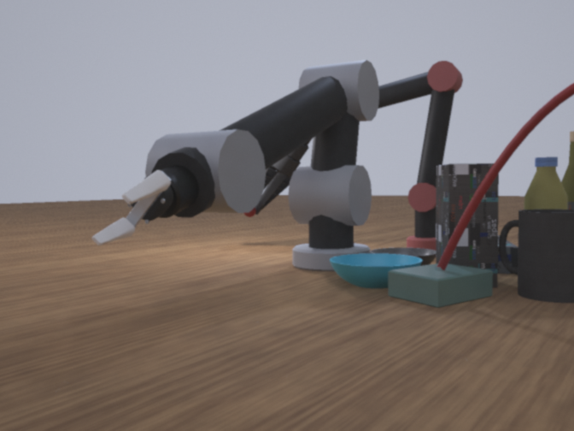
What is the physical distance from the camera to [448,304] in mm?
652

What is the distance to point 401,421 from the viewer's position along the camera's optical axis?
34.3 cm

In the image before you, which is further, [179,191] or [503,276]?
[503,276]

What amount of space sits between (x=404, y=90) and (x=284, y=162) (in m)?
0.310

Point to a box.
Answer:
[480,226]

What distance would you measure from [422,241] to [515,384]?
27.62 inches

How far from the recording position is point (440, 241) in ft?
2.675

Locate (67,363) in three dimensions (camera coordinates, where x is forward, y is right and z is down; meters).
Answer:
(0.472, -0.188, 0.126)

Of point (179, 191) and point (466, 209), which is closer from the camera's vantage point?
point (179, 191)

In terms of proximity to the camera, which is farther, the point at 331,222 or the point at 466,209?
the point at 331,222

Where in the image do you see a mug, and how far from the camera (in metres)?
(552, 254), 0.658 metres

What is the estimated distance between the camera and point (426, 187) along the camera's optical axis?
3.560ft

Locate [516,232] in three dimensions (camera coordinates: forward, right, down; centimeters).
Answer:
(155.7, 66.7, 4.8)

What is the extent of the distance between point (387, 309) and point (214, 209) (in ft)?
0.816

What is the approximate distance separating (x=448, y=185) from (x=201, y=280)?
15.85 inches

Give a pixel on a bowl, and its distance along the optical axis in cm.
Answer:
(371, 273), 73.4 cm

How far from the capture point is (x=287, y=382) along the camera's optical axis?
1.357ft

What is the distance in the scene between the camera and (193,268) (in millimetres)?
984

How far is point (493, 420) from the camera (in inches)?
13.40

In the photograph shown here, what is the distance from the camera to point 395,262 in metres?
0.841
